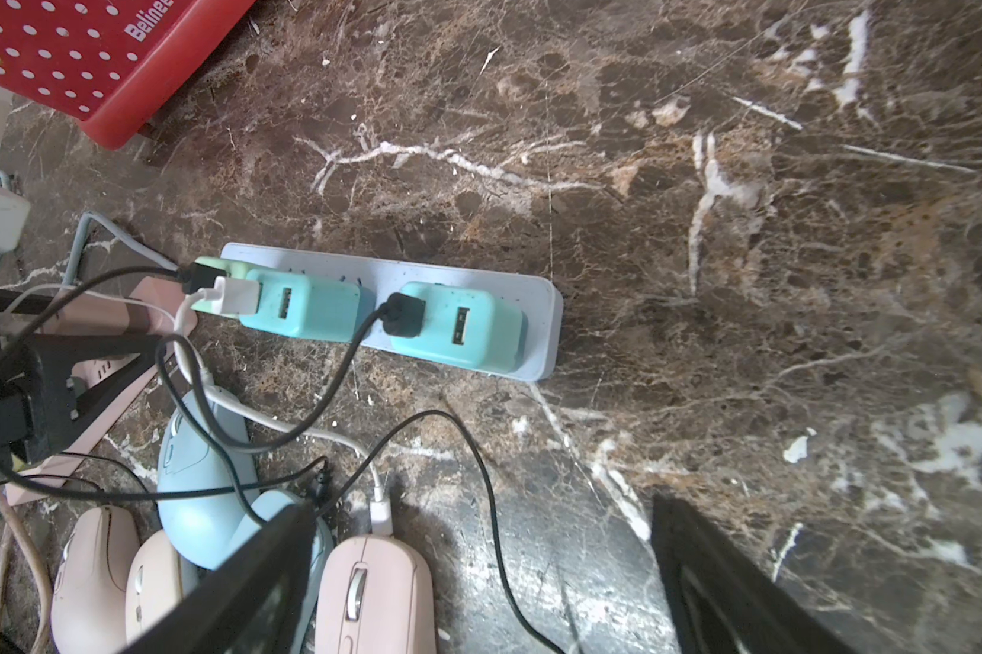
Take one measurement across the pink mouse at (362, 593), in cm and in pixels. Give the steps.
Physical size ≈ 5.8 cm
Edge pixels: (318, 593), (433, 593)
Apparent size = 433 - 318 = 115 px
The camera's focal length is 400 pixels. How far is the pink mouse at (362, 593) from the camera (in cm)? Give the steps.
Depth = focal length * physical size / apparent size = 400 * 5.8 / 115 = 20.2 cm
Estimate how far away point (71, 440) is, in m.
0.24
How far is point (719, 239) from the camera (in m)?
0.18
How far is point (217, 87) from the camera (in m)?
0.35
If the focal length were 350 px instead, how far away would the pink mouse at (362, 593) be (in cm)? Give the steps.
Depth = focal length * physical size / apparent size = 350 * 5.8 / 115 = 17.7 cm
